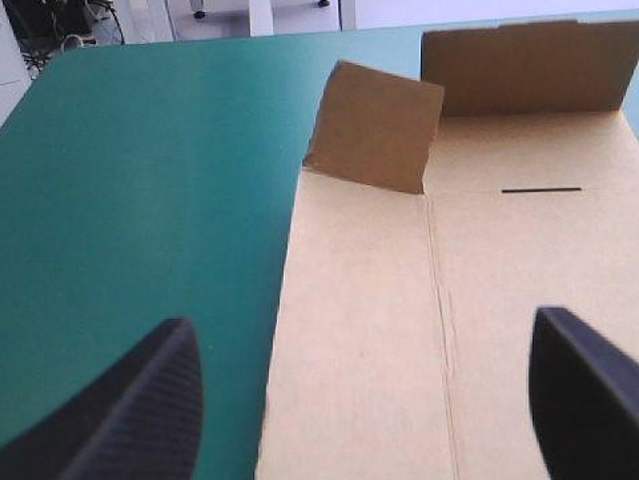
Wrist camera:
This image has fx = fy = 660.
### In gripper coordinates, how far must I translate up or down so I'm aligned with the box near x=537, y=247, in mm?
down by 130 millimeters

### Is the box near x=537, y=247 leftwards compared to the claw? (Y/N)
N

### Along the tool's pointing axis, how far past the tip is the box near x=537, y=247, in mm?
roughly 312 millimeters

